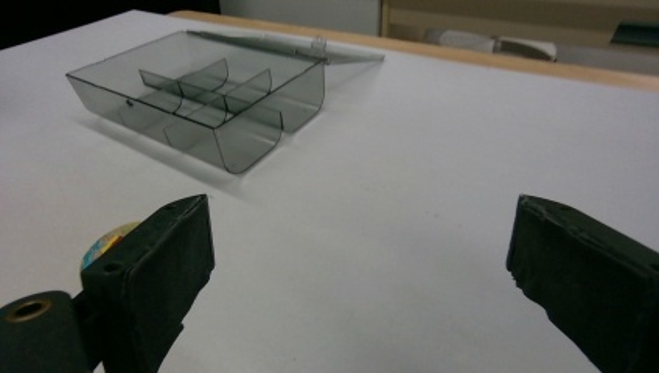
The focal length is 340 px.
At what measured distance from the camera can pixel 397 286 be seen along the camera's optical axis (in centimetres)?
16.8

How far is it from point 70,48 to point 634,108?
668 mm

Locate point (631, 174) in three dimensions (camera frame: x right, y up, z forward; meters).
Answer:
(0.202, 0.008, 0.224)

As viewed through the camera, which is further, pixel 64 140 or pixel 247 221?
pixel 64 140

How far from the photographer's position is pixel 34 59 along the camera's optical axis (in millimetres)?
444

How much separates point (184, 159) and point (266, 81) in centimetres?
11.0

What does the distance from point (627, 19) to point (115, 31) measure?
149.7 centimetres

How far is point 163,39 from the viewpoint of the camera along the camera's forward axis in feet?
1.113

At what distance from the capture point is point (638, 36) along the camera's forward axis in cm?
111.4

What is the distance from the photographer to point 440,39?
181.4cm

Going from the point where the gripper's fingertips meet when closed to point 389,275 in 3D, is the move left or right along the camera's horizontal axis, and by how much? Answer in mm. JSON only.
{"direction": "right", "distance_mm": 22}

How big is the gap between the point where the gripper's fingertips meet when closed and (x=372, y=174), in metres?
0.125

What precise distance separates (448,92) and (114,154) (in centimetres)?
29.8

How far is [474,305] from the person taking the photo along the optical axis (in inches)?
6.24

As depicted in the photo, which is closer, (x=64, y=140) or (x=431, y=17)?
(x=64, y=140)

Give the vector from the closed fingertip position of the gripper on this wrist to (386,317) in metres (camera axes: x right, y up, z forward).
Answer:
(0.018, -0.054, 0.044)

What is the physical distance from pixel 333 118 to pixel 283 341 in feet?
0.637

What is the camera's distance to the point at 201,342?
0.151 meters

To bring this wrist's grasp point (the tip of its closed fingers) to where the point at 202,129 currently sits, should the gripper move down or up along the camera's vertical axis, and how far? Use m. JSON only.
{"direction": "up", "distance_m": 0.042}

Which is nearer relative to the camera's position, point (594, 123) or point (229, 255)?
point (229, 255)

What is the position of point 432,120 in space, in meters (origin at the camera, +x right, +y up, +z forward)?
(0.088, 0.056, 0.286)

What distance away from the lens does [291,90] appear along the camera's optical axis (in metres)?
0.254

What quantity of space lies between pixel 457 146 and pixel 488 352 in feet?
0.508

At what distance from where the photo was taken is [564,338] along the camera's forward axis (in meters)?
0.146

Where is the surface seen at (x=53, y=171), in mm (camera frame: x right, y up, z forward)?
(-209, 11, 254)

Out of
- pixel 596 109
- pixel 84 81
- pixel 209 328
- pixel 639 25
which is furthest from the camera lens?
pixel 639 25

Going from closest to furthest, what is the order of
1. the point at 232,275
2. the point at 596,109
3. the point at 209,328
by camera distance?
the point at 209,328 < the point at 232,275 < the point at 596,109
